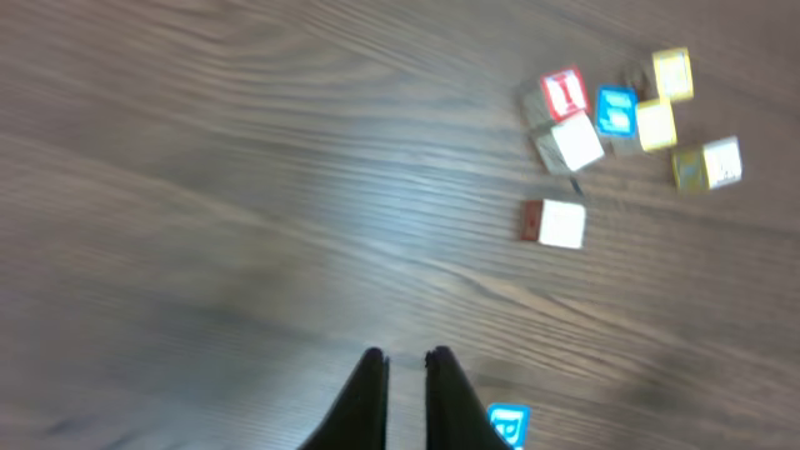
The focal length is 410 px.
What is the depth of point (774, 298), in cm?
35.2
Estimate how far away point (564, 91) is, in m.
0.272
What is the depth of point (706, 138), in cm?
33.1
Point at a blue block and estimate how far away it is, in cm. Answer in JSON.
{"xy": [618, 100], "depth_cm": 27.9}
